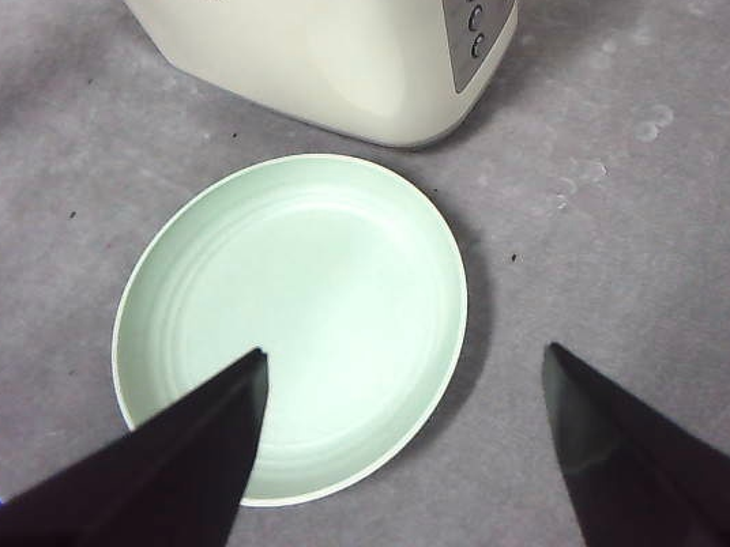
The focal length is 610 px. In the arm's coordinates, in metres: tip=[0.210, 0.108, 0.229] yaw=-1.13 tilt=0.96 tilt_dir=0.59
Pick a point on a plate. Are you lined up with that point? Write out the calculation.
Plate: at (316, 260)
Spot straight below the gripper: (494, 514)
Gap right in the image ≈ -0.096 m
Gap up in the image ≈ 0.140 m
Image right, in the arm's axes = (cos(yaw), sin(yaw)) = (cos(-1.13), sin(-1.13)) = (0.427, -0.904)
Image up, in the arm's axes = (-sin(yaw), cos(yaw)) = (0.904, 0.427)
Move = gap right × image right + gap up × image up = -0.096 × (0.427, -0.904) + 0.140 × (0.904, 0.427) = (0.086, 0.147) m
New position = tip + move = (0.210, 0.108) + (0.086, 0.147) = (0.296, 0.255) m
Distance to move = √(0.086² + 0.147²) = 0.170 m
Lined up (within 0.02 m)? 0.170 ≥ 0.02, so no
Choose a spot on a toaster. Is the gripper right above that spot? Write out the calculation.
Toaster: at (356, 12)
Spot straight below the gripper: (494, 514)
Gap right in the image ≈ -0.039 m
Gap up in the image ≈ 0.200 m
Image right, in the arm's axes = (cos(yaw), sin(yaw)) = (cos(-1.13), sin(-1.13)) = (0.427, -0.904)
Image up, in the arm's axes = (-sin(yaw), cos(yaw)) = (0.904, 0.427)
Move = gap right × image right + gap up × image up = -0.039 × (0.427, -0.904) + 0.200 × (0.904, 0.427) = (0.164, 0.121) m
New position = tip + move = (0.210, 0.108) + (0.164, 0.121) = (0.374, 0.229) m
Distance to move = √(0.164² + 0.121²) = 0.204 m
Lined up (within 0.02 m)? 0.204 ≥ 0.02, so no
